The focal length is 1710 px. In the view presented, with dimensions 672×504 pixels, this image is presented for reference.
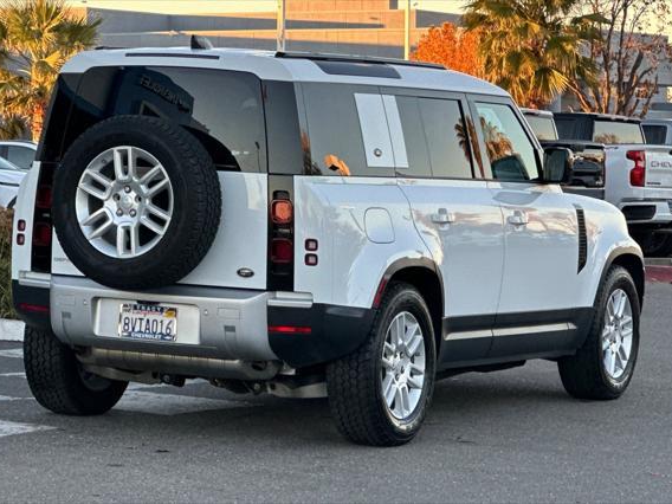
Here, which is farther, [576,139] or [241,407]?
[576,139]

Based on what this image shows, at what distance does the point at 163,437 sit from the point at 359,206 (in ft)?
5.28

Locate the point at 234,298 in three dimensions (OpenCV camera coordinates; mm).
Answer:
(-502, 232, 8483)

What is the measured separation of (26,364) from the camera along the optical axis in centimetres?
956

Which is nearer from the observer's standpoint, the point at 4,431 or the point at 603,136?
the point at 4,431

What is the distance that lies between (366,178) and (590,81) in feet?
113

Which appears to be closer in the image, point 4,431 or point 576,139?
point 4,431

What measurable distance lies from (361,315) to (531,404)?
8.76 ft

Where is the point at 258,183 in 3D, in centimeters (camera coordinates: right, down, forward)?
(-39, -34, 856)

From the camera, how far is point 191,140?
8.48 meters

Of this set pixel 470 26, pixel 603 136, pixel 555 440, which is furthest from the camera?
pixel 470 26

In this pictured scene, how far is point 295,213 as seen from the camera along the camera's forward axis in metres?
8.52

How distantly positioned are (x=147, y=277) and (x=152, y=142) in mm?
667

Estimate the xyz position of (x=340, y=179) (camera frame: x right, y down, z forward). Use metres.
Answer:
(0.02, -0.37, 8.74)

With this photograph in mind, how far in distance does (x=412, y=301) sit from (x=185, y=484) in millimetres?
1898

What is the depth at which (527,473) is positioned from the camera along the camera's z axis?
8.21 m

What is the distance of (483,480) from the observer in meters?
7.96

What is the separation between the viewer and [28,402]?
10189 millimetres

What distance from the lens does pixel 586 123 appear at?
25.9 metres

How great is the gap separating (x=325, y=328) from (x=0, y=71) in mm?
34209

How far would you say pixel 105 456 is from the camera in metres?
8.37

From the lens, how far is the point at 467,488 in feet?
25.5

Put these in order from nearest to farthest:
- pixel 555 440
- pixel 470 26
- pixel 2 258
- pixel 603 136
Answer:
1. pixel 555 440
2. pixel 2 258
3. pixel 603 136
4. pixel 470 26
